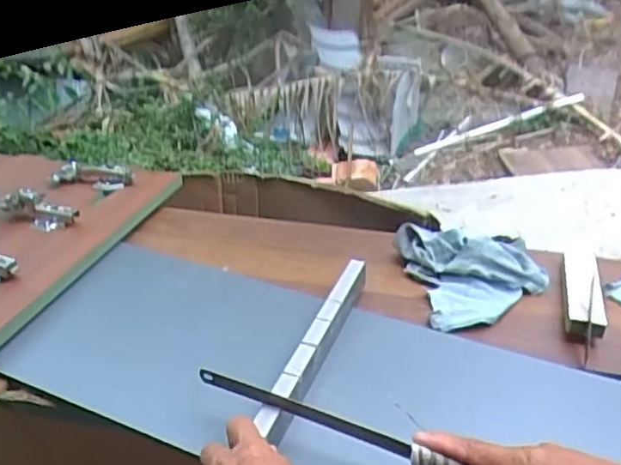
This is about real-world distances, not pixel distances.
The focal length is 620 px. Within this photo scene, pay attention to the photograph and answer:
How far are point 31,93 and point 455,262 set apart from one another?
1.789 m

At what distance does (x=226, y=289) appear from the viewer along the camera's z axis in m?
0.698

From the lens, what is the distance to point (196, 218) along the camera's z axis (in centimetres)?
86.0

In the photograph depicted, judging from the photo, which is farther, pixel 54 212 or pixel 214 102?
pixel 214 102

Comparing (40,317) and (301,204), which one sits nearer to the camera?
(40,317)

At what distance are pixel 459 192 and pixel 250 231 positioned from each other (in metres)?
1.408

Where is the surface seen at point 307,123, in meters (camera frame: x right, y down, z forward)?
(-0.014, -0.437, 2.470)

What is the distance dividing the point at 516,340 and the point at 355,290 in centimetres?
17.2

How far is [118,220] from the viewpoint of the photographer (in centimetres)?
85.2

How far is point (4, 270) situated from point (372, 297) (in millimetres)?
407

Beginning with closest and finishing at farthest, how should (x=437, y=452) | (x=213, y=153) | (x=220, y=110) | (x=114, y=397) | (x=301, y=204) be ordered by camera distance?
1. (x=437, y=452)
2. (x=114, y=397)
3. (x=301, y=204)
4. (x=213, y=153)
5. (x=220, y=110)

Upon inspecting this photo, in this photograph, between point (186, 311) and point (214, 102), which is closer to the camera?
point (186, 311)

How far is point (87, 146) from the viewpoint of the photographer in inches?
80.85

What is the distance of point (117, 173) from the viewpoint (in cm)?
89.4

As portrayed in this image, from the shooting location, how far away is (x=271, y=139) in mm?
2431

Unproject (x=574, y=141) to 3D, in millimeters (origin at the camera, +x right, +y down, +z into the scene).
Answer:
(1089, -374, 2578)

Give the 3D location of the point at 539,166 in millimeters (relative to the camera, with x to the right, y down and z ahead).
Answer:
(909, -260, 2471)

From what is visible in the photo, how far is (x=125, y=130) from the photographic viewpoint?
228.4 centimetres

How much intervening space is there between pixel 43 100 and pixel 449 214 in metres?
1.412

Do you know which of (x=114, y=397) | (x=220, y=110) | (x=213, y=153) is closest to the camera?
(x=114, y=397)

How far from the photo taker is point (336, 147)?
249.2 cm

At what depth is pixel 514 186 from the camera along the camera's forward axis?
6.721 ft

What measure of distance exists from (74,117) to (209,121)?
2.141 feet
